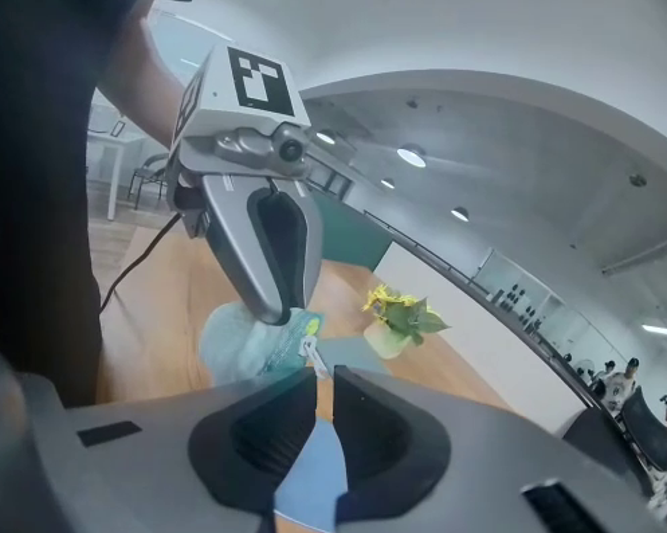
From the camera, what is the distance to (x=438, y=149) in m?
3.519

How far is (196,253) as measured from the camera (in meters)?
0.467

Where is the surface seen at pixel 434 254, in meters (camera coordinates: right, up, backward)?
(2.876, 0.341, -5.453)

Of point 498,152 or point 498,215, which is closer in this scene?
point 498,152

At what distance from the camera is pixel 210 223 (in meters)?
0.115

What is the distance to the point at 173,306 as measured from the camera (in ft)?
0.994

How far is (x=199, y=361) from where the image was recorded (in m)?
0.252

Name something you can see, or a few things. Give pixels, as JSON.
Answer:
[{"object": "teal zipper pouch", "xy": [238, 337]}]

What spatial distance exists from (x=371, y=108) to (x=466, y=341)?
4299 millimetres

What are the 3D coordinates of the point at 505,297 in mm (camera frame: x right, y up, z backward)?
(5002, -904, -4869)

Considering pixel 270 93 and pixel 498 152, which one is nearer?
pixel 270 93

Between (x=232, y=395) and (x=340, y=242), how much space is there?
101.3 centimetres

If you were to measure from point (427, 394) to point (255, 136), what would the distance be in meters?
0.178

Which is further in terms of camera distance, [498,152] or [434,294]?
[498,152]

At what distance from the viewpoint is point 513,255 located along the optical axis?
4.521 metres

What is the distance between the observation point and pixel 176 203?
12.6 centimetres

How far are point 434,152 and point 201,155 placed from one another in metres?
4.755

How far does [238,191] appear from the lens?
120 mm
